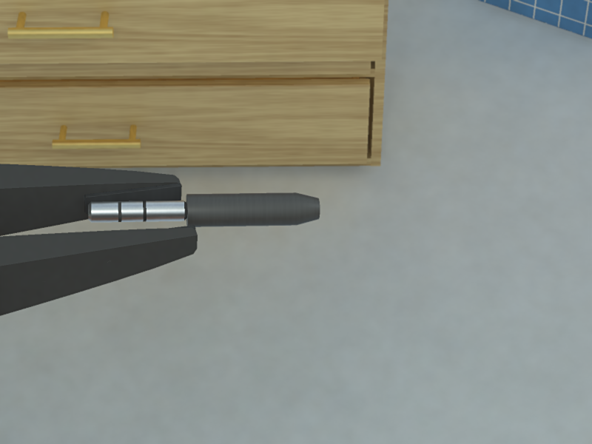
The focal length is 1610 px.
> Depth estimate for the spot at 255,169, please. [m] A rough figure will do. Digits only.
1.9
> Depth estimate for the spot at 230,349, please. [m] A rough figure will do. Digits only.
1.7
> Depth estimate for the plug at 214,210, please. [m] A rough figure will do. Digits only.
0.5
